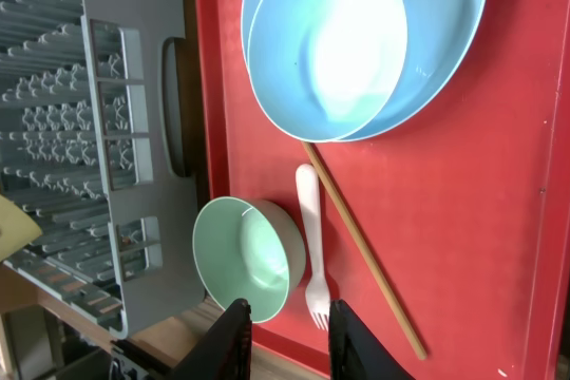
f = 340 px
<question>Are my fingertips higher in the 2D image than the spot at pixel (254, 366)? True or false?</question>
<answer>True.</answer>
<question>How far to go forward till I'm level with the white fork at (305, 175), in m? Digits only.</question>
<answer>0.20</answer>
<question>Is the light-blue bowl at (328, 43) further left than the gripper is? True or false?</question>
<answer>False.</answer>
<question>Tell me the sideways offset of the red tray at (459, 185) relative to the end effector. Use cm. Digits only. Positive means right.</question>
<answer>12</answer>
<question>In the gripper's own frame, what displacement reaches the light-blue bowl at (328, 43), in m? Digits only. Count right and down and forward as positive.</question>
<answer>[0.03, -0.06, 0.22]</answer>
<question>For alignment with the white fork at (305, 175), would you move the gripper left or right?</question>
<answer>right</answer>
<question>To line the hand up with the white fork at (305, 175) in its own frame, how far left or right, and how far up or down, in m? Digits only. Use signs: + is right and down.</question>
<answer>[0.01, 0.04]</answer>
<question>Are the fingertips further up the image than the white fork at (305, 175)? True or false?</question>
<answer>False.</answer>
